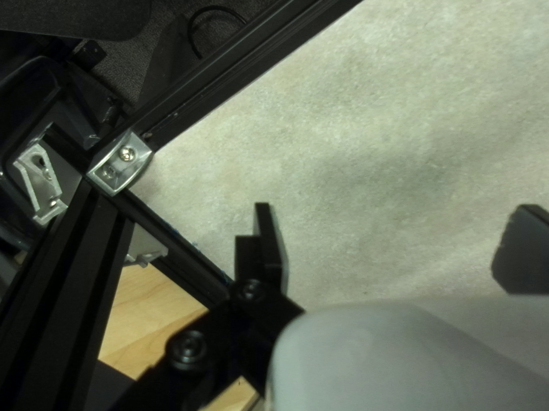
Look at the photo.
- Does the silver bracket near 120,160 measure wider than 40 mm across?
= no
- From the image, estimate how long the silver bracket near 120,160 really is. [mm] No need to be exact. Leave out the unit.
= 35
